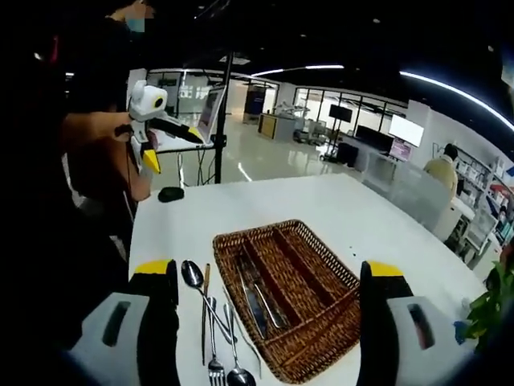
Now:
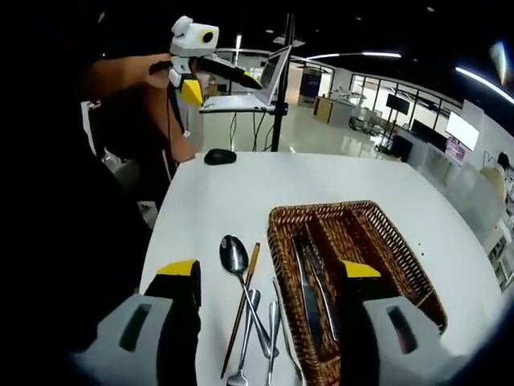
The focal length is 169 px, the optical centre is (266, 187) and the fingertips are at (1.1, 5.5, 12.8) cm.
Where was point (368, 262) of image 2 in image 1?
[297, 268]
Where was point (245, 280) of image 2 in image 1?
[203, 290]
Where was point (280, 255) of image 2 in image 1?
[223, 270]
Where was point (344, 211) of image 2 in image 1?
[273, 230]
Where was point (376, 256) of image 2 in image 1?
[301, 263]
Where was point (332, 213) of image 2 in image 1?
[263, 234]
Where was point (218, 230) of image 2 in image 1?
[177, 257]
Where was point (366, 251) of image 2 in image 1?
[294, 260]
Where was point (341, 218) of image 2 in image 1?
[273, 236]
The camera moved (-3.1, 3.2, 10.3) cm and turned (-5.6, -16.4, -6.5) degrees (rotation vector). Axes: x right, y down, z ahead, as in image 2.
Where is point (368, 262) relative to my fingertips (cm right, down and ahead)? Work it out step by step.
In image 1: (297, 268)
Lens distortion: too large to triangulate
Estimated depth ≈ 24.8 cm
Right of the camera ≈ 18.7 cm
Down from the camera ≈ 13.8 cm
From the fingertips = (right, down, depth) − fingertips = (18.7, 13.8, 24.8) − (1.1, 5.5, 12.8) = (17.6, 8.3, 12.0) cm
Between the fingers? no
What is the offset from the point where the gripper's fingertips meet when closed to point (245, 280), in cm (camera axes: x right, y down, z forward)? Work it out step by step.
In image 1: (203, 290)
Lens distortion: too large to triangulate
Estimated depth ≈ 22.7 cm
Right of the camera ≈ -3.2 cm
Down from the camera ≈ 14.0 cm
From the fingertips = (right, down, depth) − fingertips = (-3.2, 14.0, 22.7) − (1.1, 5.5, 12.8) = (-4.3, 8.5, 9.9) cm
Between the fingers? no
